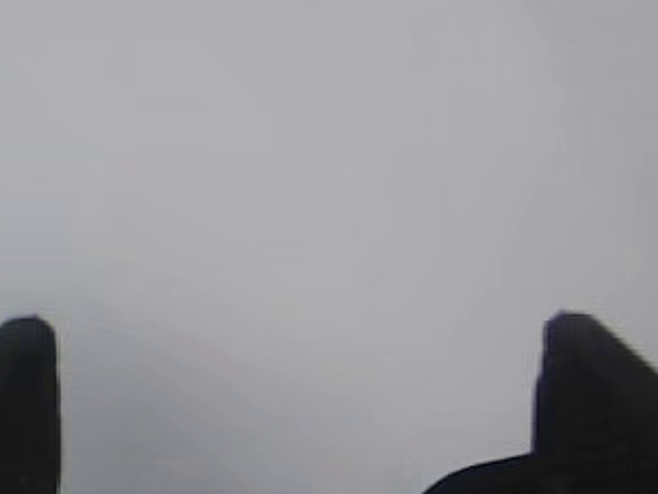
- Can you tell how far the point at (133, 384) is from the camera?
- 0.371 m
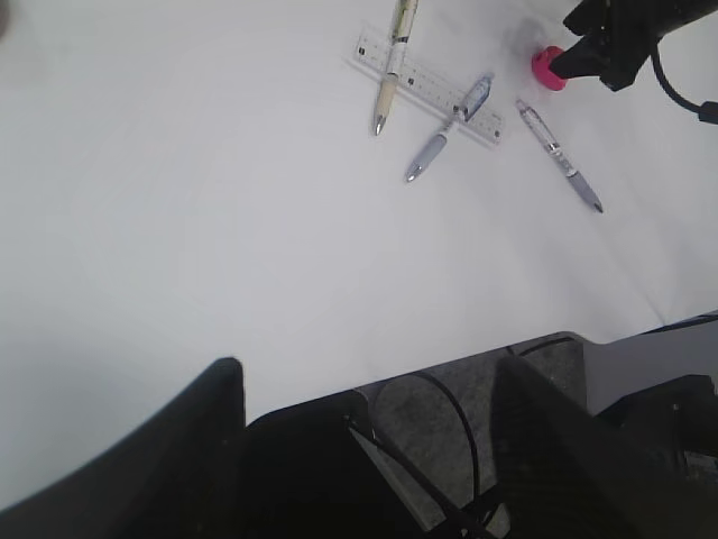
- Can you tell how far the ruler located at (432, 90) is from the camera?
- 0.506 m
